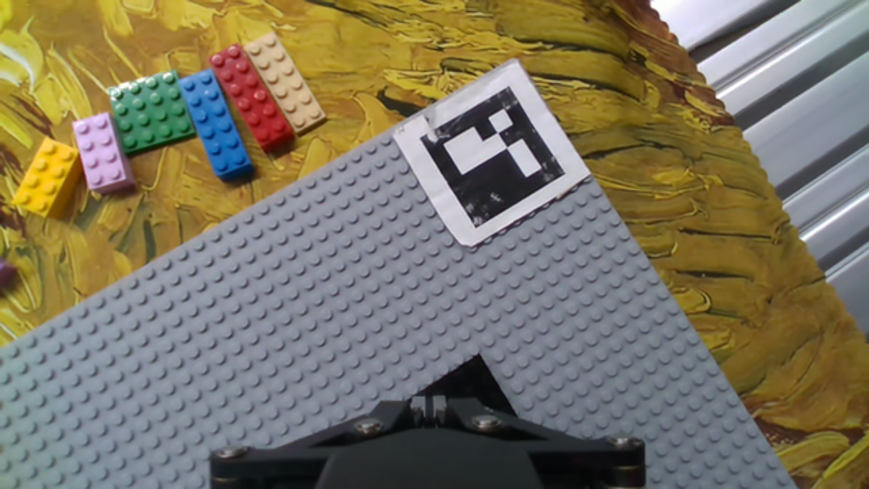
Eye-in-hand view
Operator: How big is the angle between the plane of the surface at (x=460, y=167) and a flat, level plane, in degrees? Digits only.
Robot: 1
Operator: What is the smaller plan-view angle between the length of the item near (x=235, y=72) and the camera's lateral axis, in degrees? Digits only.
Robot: 58
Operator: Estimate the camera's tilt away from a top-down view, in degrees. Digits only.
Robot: 9
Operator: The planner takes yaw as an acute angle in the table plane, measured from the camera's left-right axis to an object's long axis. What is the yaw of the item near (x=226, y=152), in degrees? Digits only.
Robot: 67
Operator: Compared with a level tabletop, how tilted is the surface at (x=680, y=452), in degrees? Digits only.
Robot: 1
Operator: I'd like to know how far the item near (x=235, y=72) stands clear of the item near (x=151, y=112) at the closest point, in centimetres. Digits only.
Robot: 1.7
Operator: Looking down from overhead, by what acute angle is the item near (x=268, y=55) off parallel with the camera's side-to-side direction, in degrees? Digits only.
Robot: 58
